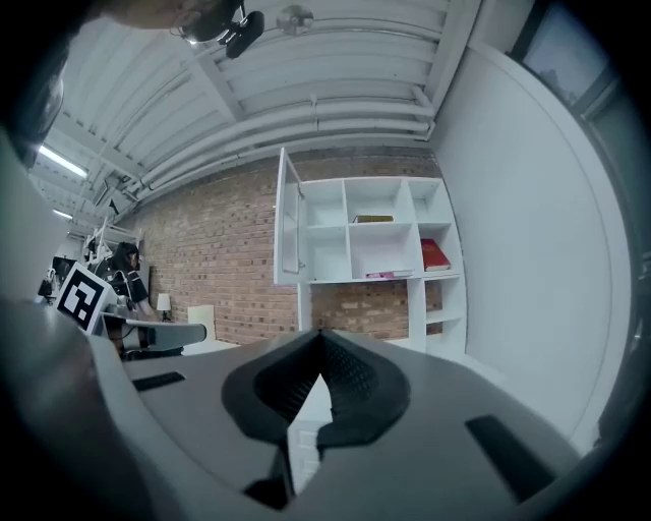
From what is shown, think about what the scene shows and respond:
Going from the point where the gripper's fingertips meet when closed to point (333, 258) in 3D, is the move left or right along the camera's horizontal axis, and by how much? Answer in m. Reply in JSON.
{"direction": "right", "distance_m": 0.078}

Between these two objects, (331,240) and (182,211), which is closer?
(331,240)

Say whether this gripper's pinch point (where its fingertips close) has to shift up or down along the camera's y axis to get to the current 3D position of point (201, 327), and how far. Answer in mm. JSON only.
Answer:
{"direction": "down", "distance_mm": 41}

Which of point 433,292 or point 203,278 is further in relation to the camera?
point 203,278

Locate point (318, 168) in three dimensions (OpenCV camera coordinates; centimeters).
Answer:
(-3.8, -80.4, 131.6)

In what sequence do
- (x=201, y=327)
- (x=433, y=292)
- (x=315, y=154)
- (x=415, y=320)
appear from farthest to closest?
(x=315, y=154), (x=433, y=292), (x=415, y=320), (x=201, y=327)

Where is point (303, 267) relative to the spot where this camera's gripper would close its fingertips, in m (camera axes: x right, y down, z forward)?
(-0.104, 0.015, 0.770)

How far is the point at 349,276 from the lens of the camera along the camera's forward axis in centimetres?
81.0

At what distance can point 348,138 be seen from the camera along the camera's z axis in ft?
4.182

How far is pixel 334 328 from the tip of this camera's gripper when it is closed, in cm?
108.1

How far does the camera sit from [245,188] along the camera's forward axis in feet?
4.512

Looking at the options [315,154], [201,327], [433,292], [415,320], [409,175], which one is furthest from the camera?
[315,154]

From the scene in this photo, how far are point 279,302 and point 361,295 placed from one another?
631mm

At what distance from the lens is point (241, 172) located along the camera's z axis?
4.683ft

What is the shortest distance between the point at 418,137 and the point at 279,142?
1319 millimetres

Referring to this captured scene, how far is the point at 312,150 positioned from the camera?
1370mm

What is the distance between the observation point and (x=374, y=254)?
1.063m

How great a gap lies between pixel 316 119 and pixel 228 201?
1.133 meters

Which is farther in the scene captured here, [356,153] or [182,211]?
[182,211]

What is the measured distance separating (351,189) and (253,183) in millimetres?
983

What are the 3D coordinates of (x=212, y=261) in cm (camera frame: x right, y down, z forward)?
(-105.3, 5.5, 128.1)

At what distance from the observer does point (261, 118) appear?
959 millimetres

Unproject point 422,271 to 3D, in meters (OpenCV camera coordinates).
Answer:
(0.558, 0.089, 0.773)

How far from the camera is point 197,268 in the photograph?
129.0cm

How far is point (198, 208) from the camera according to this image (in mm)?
1420

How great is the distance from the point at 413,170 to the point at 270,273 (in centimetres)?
158.1

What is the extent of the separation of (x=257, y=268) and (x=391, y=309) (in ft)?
3.589
